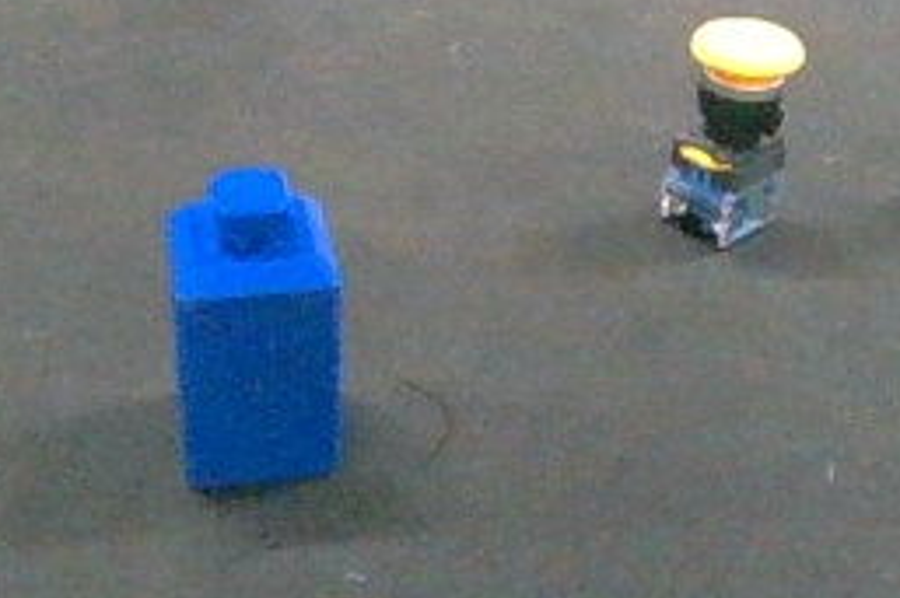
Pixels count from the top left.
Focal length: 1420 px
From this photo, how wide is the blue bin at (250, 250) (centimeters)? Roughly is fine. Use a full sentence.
The blue bin at (250, 250) has a width of 4cm.

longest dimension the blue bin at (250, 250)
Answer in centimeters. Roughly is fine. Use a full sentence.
Taking its longest dimension, the blue bin at (250, 250) measures about 9cm.

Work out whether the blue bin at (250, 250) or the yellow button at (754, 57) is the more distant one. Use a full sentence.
Of the blue bin at (250, 250) and the yellow button at (754, 57), the one sitting further away is the yellow button.

